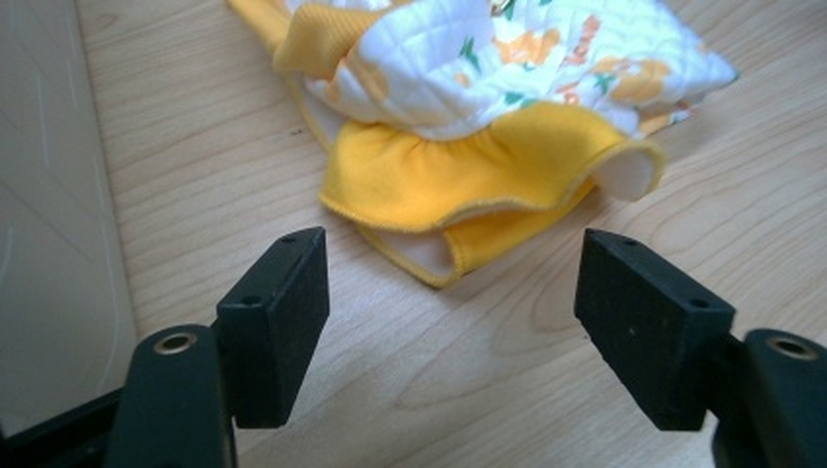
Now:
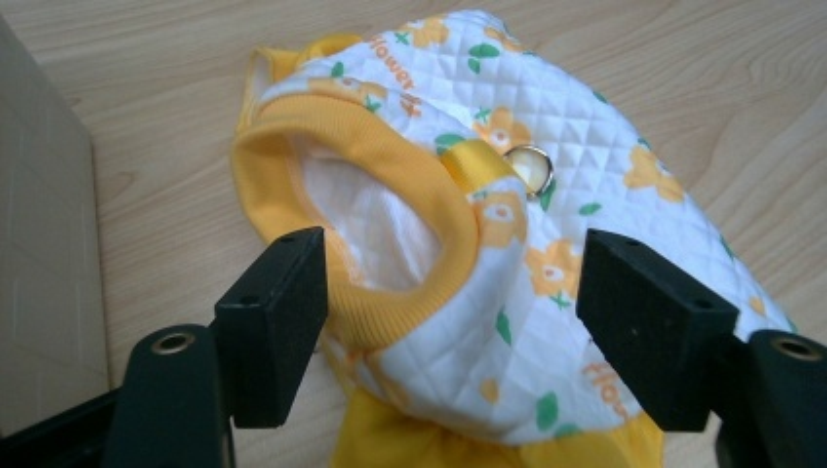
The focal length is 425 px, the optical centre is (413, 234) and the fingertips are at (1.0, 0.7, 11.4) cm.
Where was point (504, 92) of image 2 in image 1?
out of view
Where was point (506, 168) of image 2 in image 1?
out of view
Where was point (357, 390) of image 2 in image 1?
[343, 126]
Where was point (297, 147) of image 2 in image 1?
out of view
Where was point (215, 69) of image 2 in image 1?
out of view
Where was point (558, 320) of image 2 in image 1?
[524, 75]
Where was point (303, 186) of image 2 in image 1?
[283, 2]
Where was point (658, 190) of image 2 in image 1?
out of view
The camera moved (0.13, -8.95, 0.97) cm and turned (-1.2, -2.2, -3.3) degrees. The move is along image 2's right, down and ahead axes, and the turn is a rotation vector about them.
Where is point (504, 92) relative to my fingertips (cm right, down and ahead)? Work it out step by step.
Match in image 1: out of view, so can't triangulate
Depth by eye ≈ 19.0 cm
Right of the camera = (x − centre x) × depth / focal length = (504 − 413) × 19.0 / 425 = 4.1 cm
Down from the camera = (y − centre y) × depth / focal length = (92 − 234) × 19.0 / 425 = -6.3 cm
From the fingertips = (right, down, depth) − fingertips = (4.1, -6.3, 19.0) − (1.0, 0.7, 11.4) = (3.1, -7.0, 7.6) cm
Between the fingers? no
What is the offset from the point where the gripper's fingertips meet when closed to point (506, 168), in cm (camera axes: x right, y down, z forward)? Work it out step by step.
Match in image 1: out of view, so can't triangulate
Depth by eye ≈ 15.6 cm
Right of the camera = (x − centre x) × depth / focal length = (506 − 413) × 15.6 / 425 = 3.4 cm
Down from the camera = (y − centre y) × depth / focal length = (168 − 234) × 15.6 / 425 = -2.4 cm
From the fingertips = (right, down, depth) − fingertips = (3.4, -2.4, 15.6) − (1.0, 0.7, 11.4) = (2.4, -3.1, 4.2) cm
Between the fingers? no
